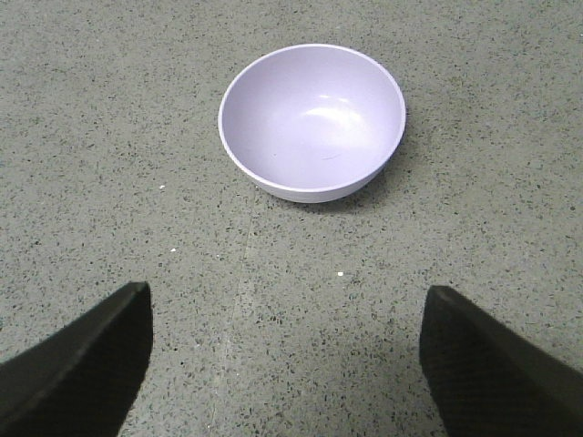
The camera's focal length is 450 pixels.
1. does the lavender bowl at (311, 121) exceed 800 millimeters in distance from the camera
no
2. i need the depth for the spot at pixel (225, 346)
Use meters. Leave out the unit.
0.305
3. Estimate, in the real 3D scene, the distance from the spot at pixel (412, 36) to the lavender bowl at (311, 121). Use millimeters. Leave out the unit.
144
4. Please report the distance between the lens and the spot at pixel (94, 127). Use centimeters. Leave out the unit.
40.8
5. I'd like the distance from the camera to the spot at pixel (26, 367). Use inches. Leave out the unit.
2.9
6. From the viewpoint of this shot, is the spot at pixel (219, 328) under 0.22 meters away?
no
